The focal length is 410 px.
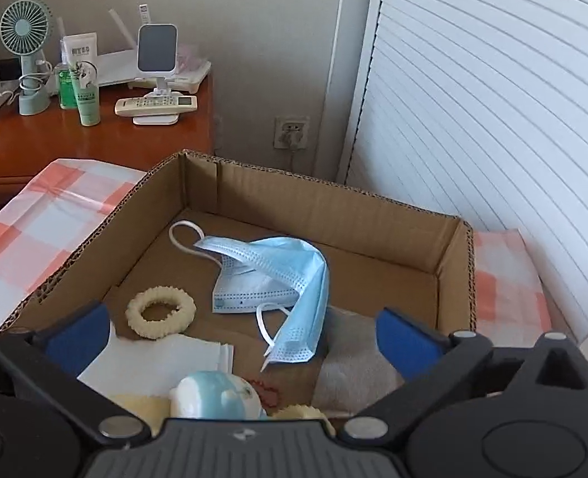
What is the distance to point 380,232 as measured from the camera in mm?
342

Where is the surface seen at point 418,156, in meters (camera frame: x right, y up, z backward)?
(0.212, 0.135, -0.670)

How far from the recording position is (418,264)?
1.157 feet

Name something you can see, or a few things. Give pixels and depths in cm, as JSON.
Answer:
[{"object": "mask", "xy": [281, 280], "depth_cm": 29.0}, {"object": "box", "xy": [454, 269], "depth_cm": 31.0}]

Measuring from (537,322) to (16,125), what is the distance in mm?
803

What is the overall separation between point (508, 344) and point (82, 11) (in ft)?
3.01

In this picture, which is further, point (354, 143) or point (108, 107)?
point (354, 143)

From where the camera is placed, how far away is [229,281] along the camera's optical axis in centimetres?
30.7

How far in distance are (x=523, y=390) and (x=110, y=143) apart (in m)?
0.62

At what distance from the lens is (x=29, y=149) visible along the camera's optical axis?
542mm

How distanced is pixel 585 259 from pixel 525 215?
0.343 ft

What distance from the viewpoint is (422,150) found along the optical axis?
0.66 meters

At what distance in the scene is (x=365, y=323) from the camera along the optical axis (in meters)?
0.27

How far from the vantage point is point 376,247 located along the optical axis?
0.35 meters

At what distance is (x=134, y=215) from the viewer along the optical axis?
0.988 ft

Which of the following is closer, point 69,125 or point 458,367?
point 458,367

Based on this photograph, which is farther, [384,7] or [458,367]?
[384,7]

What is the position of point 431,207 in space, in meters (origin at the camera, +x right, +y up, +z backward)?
(0.221, 0.048, -0.639)
